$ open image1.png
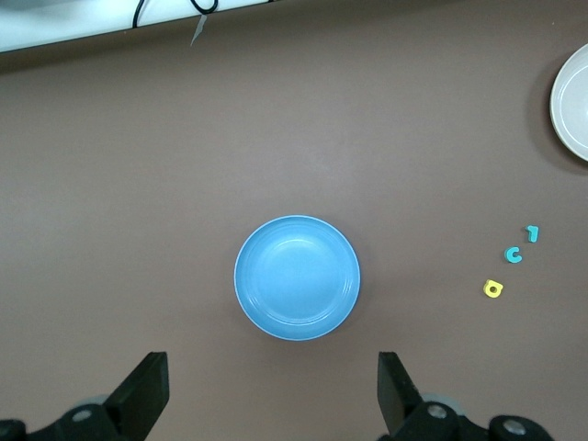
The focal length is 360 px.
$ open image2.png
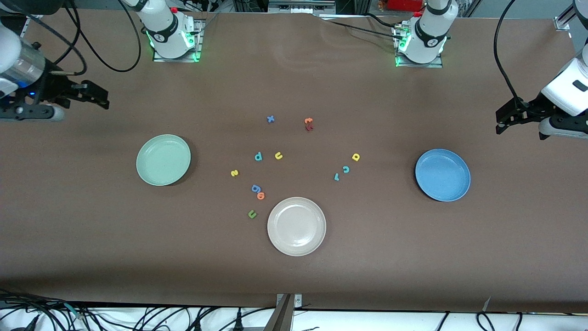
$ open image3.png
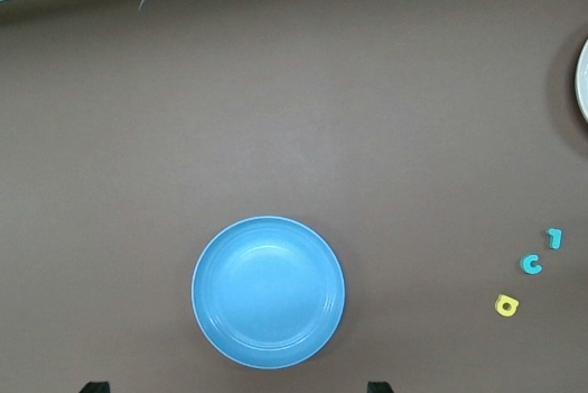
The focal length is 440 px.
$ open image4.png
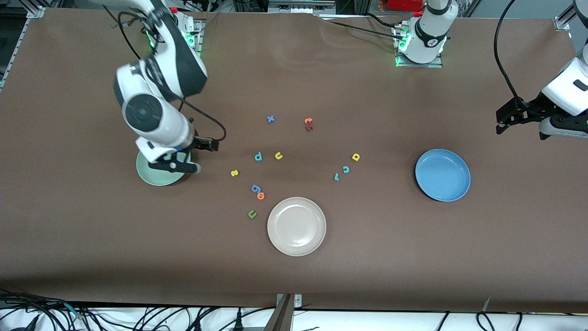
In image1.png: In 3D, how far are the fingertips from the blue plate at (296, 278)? The gap is 41.0 centimetres.
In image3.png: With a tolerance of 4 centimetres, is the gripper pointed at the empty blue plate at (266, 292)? No.
